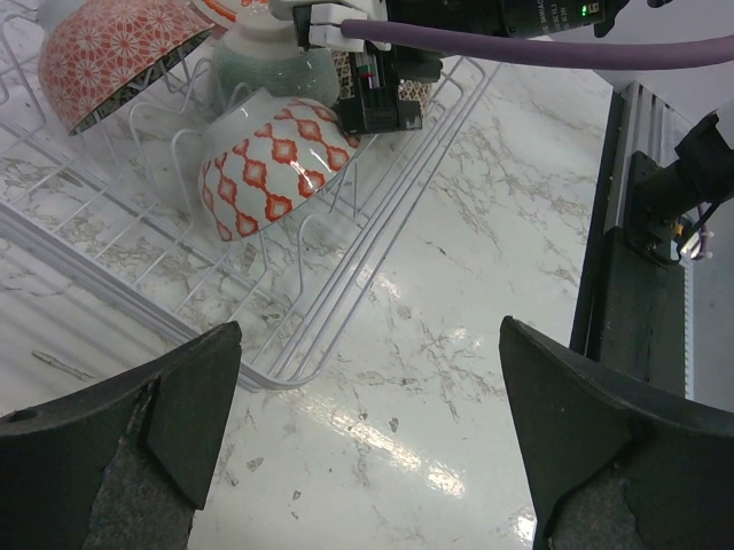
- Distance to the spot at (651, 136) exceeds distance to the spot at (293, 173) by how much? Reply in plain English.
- Roughly 0.458 m.
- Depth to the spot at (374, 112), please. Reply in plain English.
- Its depth is about 0.259 m.
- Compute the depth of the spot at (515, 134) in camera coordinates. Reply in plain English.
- Around 0.560 m.
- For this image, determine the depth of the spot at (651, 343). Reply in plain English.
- Maybe 0.487 m.
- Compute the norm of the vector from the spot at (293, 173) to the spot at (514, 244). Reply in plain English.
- Just about 0.297 m.
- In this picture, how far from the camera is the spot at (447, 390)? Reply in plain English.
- Depth: 0.367 m.
